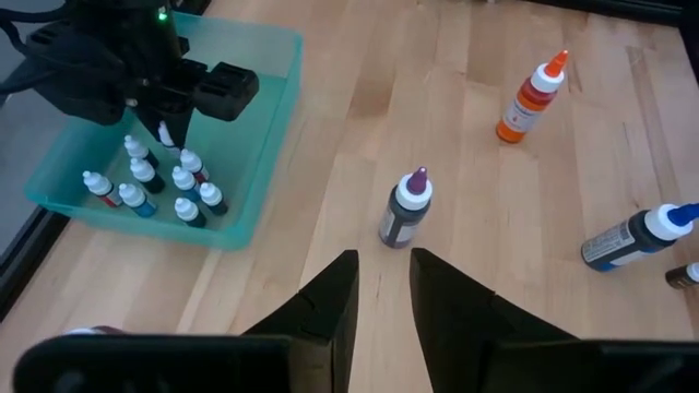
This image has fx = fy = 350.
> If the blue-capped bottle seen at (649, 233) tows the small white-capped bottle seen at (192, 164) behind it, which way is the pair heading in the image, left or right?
right
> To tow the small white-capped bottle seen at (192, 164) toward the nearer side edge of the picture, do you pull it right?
no
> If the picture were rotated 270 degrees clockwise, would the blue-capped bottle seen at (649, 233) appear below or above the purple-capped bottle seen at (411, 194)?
above
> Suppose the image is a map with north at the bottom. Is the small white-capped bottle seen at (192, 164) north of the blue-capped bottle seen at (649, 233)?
no
